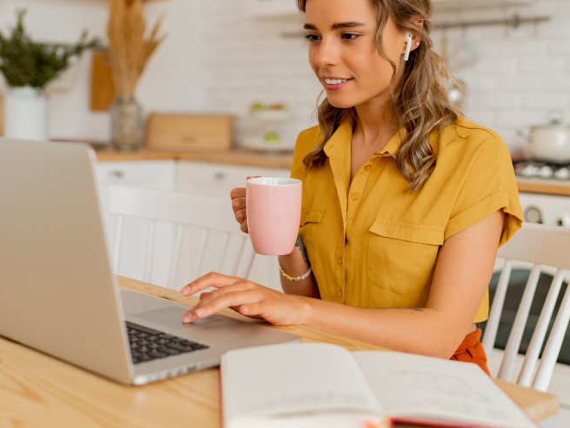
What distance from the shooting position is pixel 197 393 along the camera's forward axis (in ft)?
2.55

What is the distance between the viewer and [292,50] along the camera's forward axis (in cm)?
383

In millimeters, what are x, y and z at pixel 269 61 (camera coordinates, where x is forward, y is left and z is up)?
(3957, 79, 794)

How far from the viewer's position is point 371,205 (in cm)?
136

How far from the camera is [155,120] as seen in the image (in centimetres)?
402

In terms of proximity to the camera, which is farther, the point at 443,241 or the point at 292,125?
the point at 292,125

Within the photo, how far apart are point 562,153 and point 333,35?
156cm

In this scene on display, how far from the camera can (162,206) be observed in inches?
65.0

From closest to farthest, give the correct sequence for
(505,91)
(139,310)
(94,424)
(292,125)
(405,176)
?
1. (94,424)
2. (139,310)
3. (405,176)
4. (505,91)
5. (292,125)

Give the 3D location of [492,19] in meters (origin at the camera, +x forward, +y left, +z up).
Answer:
(3.06, -0.84, 0.78)

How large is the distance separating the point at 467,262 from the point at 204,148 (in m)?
2.84

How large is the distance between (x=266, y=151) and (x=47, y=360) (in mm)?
2847

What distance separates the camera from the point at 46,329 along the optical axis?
34.1 inches

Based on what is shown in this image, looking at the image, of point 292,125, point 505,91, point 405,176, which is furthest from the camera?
point 292,125

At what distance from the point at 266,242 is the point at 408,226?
33 cm

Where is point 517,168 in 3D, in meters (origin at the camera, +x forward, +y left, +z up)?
(2.56, -0.78, 0.15)

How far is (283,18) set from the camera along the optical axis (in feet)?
12.7

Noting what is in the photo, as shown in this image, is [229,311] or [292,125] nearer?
[229,311]

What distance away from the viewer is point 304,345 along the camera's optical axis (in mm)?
813

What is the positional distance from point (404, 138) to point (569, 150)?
1494mm

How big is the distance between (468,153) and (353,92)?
23 cm

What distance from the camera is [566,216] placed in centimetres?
229

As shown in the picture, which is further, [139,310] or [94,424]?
[139,310]
